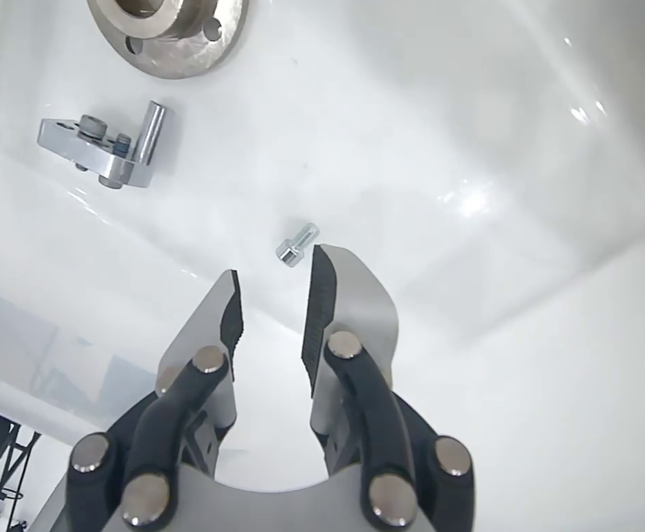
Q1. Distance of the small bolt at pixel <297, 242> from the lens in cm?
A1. 16.2

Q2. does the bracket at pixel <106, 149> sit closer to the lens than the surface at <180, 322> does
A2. Yes

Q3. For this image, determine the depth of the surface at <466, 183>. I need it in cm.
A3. 14.4

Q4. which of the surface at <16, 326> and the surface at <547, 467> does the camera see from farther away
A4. surface at <547, 467>

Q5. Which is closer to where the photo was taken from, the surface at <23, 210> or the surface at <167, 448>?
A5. surface at <167, 448>

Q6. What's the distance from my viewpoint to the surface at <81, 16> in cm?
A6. 10.8

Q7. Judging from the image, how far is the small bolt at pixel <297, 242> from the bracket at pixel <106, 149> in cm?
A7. 9.2

